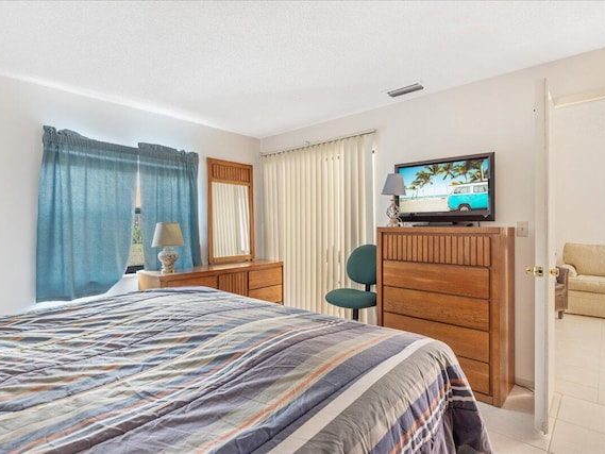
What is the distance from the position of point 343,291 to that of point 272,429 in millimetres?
2560

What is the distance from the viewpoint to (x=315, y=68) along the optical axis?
2531 mm

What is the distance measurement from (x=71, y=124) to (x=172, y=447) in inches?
123

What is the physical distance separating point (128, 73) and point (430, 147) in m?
2.62

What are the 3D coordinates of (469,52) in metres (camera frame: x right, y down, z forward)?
(1.16, -1.22, 2.34)

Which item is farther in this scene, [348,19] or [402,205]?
[402,205]

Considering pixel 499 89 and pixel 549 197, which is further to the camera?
pixel 499 89

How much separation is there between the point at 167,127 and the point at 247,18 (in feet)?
6.56

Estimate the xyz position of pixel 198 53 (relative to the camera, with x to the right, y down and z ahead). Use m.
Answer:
(-0.72, -1.20, 2.27)

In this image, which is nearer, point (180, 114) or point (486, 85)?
point (486, 85)

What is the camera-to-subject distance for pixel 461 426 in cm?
125

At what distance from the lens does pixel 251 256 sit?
4.27 m

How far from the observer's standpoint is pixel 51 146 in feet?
8.89

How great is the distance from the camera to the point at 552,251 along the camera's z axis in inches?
80.9

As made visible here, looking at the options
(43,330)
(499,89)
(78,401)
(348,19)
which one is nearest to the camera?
(78,401)

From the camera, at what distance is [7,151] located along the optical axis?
2.54 meters

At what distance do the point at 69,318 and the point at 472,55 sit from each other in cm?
299

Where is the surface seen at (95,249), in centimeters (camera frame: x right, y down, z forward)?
(-188, 20, 295)

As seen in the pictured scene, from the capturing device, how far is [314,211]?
391cm

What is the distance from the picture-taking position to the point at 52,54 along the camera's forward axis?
2.24 metres

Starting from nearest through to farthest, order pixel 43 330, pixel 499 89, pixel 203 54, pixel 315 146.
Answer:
pixel 43 330, pixel 203 54, pixel 499 89, pixel 315 146

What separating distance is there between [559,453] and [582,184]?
15.8 ft

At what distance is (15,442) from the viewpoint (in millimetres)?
682
